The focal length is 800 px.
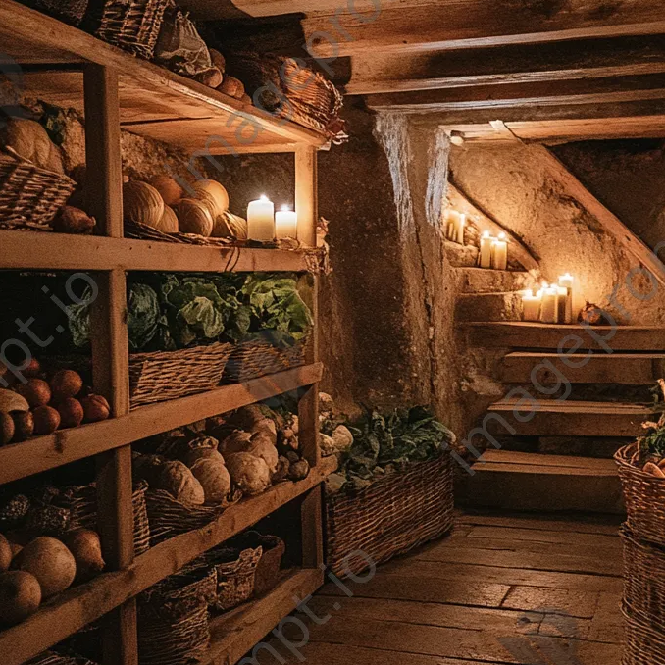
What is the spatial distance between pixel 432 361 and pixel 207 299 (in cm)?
263

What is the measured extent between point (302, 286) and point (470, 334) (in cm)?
253

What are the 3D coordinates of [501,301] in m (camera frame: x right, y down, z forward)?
(1.26, -0.23, 5.87)

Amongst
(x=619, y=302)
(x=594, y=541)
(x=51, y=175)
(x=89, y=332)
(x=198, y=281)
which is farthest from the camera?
(x=619, y=302)

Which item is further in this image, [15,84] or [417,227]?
[417,227]

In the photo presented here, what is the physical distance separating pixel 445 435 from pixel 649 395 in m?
1.98

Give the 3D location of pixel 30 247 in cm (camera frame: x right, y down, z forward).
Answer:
(-74, -21, 202)

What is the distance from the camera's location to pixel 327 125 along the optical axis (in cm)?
358

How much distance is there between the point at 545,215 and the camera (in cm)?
671

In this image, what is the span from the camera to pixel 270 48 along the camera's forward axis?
353 centimetres

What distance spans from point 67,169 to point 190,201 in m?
0.47

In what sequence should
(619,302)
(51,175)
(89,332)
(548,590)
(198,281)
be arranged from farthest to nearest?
(619,302) > (548,590) > (198,281) > (89,332) > (51,175)

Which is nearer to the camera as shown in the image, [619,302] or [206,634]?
[206,634]

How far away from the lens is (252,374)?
3.22 m

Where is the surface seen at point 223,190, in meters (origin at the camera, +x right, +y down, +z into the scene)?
(-0.43, -0.56, 3.15)

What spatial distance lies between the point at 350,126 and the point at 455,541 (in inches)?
95.3

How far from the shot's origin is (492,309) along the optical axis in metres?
5.86

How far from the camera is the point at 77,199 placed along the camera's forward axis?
2478mm

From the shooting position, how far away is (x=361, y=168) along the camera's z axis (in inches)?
182

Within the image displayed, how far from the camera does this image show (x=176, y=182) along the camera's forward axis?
2.97 m

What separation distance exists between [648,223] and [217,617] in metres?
4.88

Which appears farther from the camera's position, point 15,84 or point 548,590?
point 548,590

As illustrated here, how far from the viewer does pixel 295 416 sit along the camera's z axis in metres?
3.81
